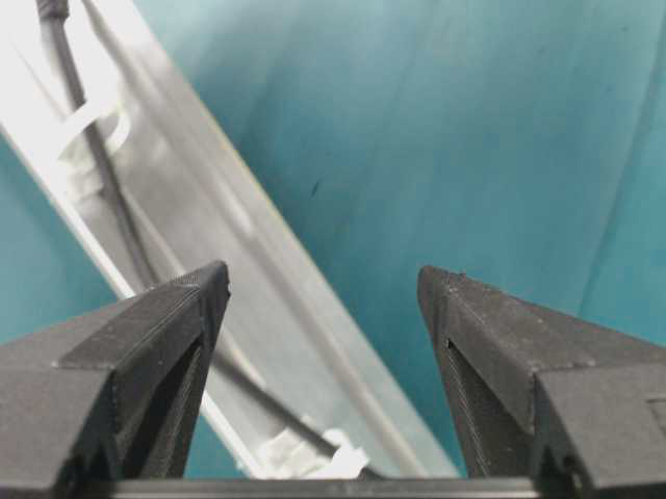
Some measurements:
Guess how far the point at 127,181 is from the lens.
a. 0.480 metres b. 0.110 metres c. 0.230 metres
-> c.
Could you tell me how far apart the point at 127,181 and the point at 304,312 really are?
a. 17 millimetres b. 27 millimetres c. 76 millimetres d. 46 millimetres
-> c.
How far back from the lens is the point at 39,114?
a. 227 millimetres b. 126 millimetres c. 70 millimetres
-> a.
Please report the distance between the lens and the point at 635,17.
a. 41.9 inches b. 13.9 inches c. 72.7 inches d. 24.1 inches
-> b.
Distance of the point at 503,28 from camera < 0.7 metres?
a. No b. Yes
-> b.
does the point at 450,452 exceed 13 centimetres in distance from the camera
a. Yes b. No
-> a.
